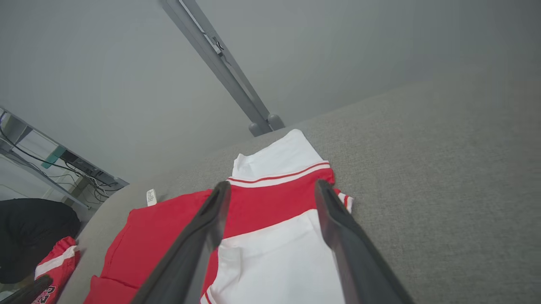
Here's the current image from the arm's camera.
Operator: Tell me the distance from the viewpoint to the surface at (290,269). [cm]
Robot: 19.7 cm
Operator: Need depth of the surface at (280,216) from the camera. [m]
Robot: 0.252 m
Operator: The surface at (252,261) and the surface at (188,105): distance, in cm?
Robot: 58.8 cm
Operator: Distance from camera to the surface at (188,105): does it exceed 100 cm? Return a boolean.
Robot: False
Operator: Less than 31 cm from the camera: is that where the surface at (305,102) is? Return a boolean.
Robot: False
